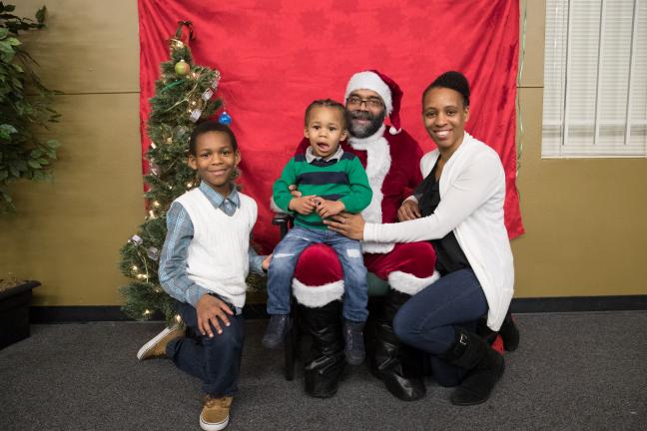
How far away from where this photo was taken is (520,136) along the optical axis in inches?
118

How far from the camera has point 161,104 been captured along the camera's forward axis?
2.52m

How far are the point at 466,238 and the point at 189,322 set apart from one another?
123cm

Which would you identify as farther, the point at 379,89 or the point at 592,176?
the point at 592,176

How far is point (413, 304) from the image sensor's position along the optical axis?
2004 mm

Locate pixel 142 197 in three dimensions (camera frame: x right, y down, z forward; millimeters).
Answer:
(-1194, -122, 3055)

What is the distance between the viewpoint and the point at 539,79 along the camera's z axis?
298cm

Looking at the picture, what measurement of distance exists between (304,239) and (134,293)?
42.9 inches

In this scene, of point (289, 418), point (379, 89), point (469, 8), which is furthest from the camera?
point (469, 8)

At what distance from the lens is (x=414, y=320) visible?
197 centimetres

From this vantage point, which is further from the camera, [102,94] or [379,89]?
[102,94]

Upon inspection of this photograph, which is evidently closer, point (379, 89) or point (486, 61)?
point (379, 89)

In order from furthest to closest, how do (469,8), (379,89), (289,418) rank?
1. (469,8)
2. (379,89)
3. (289,418)

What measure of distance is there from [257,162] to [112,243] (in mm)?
1139

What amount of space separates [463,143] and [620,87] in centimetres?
168

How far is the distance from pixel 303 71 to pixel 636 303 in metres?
2.72

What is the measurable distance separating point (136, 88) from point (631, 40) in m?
3.20

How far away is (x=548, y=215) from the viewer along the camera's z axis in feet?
10.1

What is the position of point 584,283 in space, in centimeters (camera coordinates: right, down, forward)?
(177, 46, 314)

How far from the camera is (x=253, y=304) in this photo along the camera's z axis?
10.3 feet

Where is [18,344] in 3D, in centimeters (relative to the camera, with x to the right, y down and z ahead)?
(-182, 77, 276)

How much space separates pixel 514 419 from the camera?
6.11ft

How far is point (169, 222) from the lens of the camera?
1.89m
